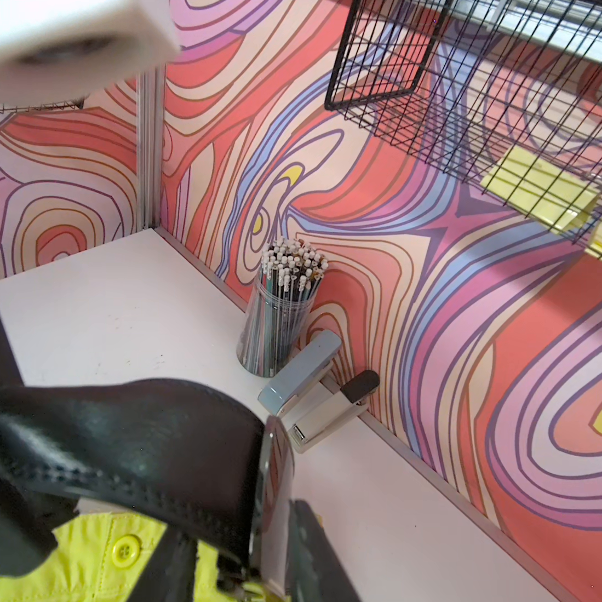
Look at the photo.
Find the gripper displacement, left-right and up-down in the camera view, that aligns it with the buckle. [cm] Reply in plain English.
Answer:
Correction is 0.7 cm right and 0.1 cm up.
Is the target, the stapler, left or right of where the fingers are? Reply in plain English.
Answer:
Right, as far as I can tell.
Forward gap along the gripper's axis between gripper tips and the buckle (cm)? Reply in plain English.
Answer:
The buckle is 1.0 cm ahead.
